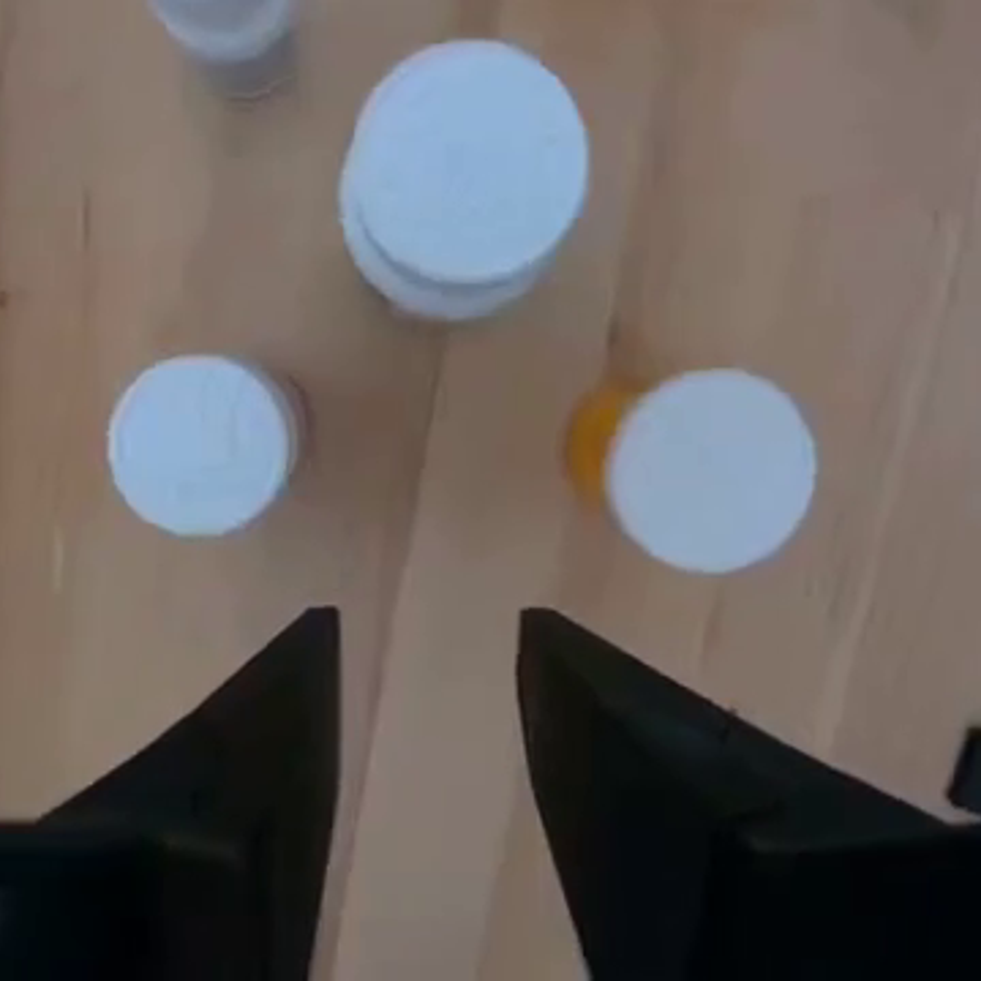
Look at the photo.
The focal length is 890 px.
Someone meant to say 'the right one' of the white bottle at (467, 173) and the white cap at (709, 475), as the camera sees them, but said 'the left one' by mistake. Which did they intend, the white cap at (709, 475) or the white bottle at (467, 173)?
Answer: The white cap
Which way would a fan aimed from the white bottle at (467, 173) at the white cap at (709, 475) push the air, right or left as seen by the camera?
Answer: Right
